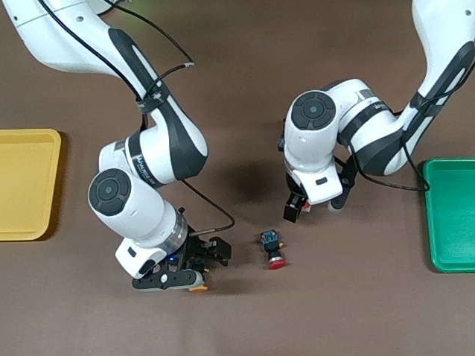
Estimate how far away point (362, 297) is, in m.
1.021
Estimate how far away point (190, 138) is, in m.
0.763
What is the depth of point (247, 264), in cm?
105.4
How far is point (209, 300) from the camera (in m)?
1.023
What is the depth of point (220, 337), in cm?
99.8
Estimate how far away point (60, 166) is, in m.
1.136
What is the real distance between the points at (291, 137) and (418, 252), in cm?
45.3
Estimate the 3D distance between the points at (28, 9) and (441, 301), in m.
0.908
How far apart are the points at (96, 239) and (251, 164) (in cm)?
38.2
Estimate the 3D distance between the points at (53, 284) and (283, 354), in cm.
51.4
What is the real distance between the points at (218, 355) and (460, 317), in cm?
50.3
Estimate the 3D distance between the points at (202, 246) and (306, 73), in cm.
53.1
